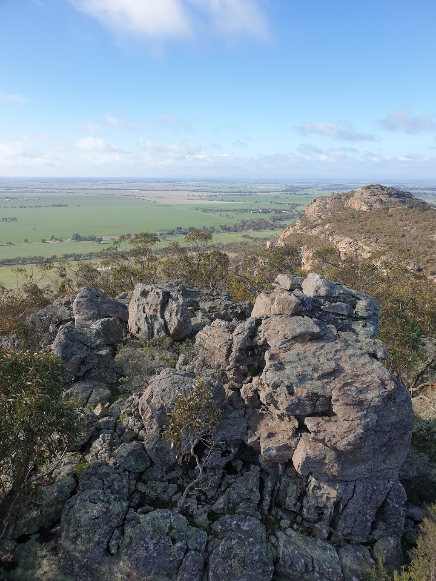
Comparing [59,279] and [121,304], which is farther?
[59,279]

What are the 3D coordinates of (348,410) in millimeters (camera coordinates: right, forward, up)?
(5312, 12750, -4854)

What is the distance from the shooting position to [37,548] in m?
11.7

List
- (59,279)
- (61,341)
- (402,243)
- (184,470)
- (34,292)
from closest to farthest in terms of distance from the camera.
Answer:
(184,470) → (61,341) → (34,292) → (59,279) → (402,243)

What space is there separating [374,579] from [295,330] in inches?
378

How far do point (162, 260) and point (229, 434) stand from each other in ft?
136

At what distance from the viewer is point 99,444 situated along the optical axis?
14688mm

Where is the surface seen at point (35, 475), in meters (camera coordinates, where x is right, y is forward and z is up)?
(-7.79, 13.42, -7.91)

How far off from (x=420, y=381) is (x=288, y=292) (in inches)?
606

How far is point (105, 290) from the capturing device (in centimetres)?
4469

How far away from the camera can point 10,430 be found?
1022 cm

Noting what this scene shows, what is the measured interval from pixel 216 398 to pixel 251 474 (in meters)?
3.64

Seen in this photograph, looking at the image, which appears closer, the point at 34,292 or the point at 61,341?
the point at 61,341

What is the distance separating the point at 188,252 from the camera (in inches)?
2707

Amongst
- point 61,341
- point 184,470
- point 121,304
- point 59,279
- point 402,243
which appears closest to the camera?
point 184,470

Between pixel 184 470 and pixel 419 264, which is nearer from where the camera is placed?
pixel 184 470

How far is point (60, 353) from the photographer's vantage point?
2036cm

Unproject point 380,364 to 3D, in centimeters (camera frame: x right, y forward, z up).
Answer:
(737, 1425, -338)

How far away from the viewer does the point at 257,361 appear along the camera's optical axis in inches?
643

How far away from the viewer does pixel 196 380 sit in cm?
1490

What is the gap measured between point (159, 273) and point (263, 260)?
16.9m

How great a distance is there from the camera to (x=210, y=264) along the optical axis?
46.8 meters

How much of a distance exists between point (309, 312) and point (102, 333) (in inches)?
602
